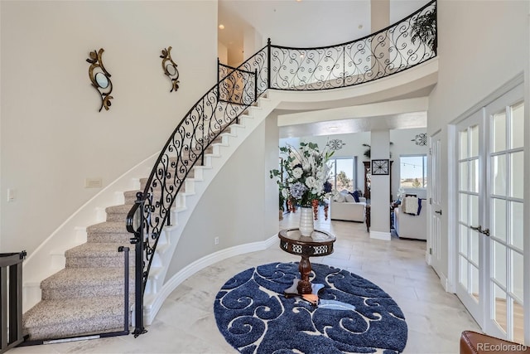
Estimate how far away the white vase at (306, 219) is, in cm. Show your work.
Endpoints: (306, 207), (306, 236)
Real size ≈ 35.4 cm
Apparent size = 236 − 207 = 29 px
Focal length ≈ 230 px
Distance = focal length × real size ÷ apparent size = 230 × 35.4 ÷ 29 = 280.8 cm
